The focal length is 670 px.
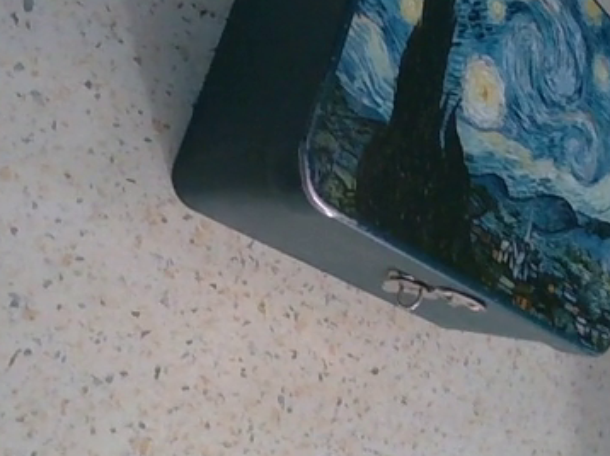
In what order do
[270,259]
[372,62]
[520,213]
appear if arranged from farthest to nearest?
1. [270,259]
2. [520,213]
3. [372,62]

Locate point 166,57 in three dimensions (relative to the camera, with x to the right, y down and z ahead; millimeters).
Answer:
(-48, -59, 224)

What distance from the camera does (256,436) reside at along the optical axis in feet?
0.816

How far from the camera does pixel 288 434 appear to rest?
0.259 meters

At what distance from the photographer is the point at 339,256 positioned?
0.730ft

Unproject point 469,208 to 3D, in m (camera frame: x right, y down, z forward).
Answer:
(0.051, -0.006, 0.209)

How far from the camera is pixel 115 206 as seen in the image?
213 millimetres

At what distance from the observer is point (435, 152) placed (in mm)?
199

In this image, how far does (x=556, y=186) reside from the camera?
240 millimetres

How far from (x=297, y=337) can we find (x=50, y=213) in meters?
0.108

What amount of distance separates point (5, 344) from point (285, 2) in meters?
0.135

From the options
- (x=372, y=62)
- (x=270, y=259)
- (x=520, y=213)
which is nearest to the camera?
(x=372, y=62)

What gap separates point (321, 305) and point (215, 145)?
92 millimetres

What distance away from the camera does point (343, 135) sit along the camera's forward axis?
0.176m

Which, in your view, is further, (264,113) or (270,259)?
(270,259)

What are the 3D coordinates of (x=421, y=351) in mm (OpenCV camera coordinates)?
(53, 56, 307)

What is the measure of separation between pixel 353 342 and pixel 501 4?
14.4 centimetres

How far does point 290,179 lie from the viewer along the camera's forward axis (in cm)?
17.1

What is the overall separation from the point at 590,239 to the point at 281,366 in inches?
4.99

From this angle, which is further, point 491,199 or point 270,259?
point 270,259

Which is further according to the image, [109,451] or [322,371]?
[322,371]

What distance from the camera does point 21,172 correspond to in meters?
0.194
